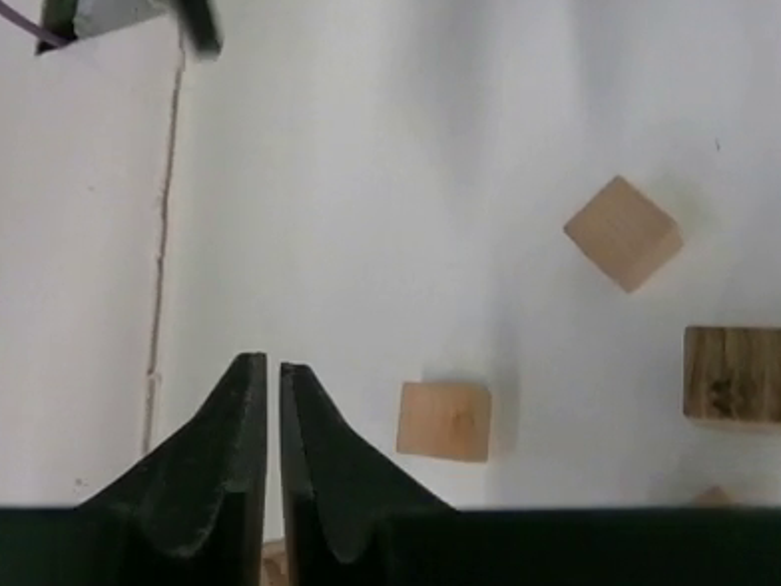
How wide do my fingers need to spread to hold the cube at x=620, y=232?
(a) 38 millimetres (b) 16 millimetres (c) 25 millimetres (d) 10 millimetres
(a) 38 millimetres

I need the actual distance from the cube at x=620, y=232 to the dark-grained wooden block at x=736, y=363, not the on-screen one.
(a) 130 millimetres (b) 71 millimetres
(b) 71 millimetres

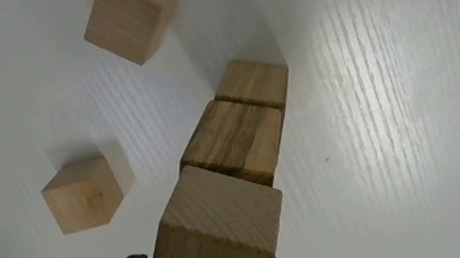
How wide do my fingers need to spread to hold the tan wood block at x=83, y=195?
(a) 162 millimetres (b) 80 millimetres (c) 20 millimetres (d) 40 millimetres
(d) 40 millimetres

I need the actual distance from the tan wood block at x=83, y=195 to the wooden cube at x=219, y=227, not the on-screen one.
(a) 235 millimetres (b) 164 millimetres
(b) 164 millimetres

